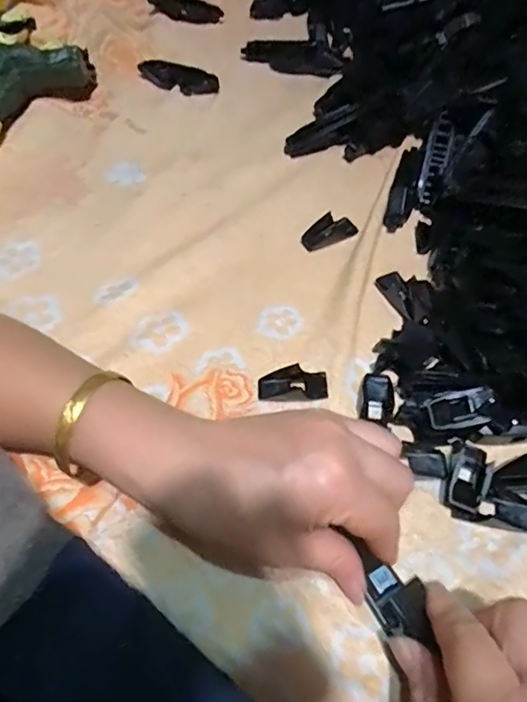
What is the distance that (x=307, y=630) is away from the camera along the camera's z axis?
0.23 m

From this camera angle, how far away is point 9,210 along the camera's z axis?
0.40m

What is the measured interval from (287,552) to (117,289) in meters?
0.22

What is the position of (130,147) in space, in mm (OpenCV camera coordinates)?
(-117, -179, 441)

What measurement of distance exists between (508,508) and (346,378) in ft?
0.37

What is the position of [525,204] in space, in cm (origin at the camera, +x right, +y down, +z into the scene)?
(17.3, -9.7, 32.5)

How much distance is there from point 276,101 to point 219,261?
0.21 m

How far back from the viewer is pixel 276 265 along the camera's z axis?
1.202ft

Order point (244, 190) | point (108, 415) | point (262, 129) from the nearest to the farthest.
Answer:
point (108, 415) < point (244, 190) < point (262, 129)

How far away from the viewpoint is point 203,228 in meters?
0.38

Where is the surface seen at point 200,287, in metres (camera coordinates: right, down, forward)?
(-0.045, -0.045, 0.351)

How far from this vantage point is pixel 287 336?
32.9 cm

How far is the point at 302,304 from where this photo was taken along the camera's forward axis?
1.125 feet

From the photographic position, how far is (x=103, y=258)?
1.205 feet

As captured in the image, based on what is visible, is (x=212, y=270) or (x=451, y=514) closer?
(x=451, y=514)

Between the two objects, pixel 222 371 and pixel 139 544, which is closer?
pixel 139 544

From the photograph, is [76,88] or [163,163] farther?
[76,88]

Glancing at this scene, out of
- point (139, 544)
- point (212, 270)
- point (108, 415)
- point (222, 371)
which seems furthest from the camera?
point (212, 270)

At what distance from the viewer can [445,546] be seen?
0.825 ft

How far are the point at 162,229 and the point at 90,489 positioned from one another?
0.20 metres

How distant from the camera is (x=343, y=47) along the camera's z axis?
0.51 meters

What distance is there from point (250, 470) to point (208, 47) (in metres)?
0.52

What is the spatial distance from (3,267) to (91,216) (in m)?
0.08
